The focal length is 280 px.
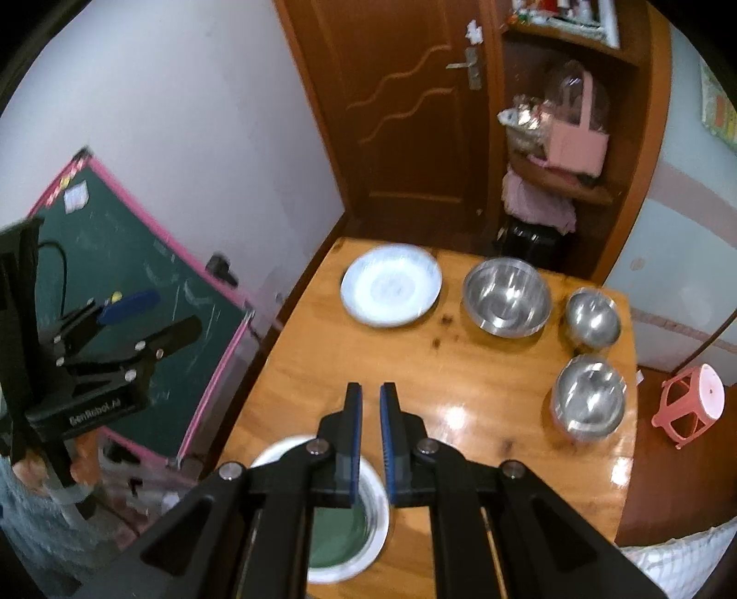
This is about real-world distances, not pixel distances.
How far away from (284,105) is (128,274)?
39.66 inches

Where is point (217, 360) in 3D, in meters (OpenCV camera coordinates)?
(-0.404, 0.115, 0.667)

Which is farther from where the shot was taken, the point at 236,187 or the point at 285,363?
the point at 236,187

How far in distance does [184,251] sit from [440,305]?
2.014ft

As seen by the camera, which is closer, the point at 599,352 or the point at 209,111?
the point at 599,352

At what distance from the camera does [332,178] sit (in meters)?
1.487

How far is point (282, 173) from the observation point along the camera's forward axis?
111.5cm

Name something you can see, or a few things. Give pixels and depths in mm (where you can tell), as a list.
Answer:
- pale plate (390,286): 520 mm
- small steel bowl (593,319): 360 mm
- wooden table (461,369): 413 mm
- large steel bowl (507,295): 448 mm
- pink stool (691,410)

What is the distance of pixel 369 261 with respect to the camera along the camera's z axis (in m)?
0.546

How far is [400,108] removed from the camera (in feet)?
3.359

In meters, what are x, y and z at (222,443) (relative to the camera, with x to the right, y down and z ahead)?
(-0.676, 0.580, 1.075)

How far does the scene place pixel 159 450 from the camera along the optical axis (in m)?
0.513

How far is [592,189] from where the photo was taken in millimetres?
525

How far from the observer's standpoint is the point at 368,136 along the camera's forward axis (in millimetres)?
1211

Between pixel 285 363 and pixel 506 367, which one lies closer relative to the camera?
pixel 506 367

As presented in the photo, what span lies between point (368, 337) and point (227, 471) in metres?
0.418

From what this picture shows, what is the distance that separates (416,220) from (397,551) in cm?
158.9

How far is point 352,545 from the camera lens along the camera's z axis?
292mm
